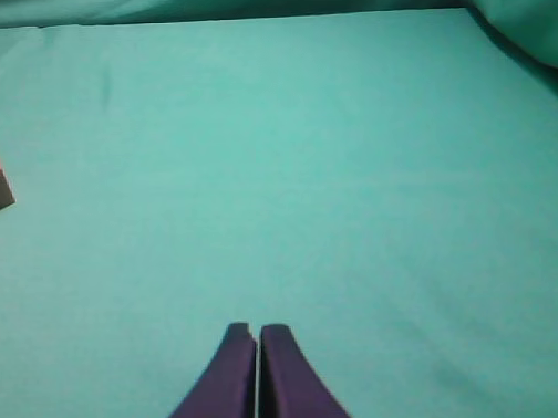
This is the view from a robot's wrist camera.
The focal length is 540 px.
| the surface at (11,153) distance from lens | 416 millimetres. |
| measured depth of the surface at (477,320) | 273 millimetres. |
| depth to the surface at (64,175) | 387 millimetres. |
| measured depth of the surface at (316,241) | 321 millimetres. |
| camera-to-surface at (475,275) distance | 296 millimetres. |
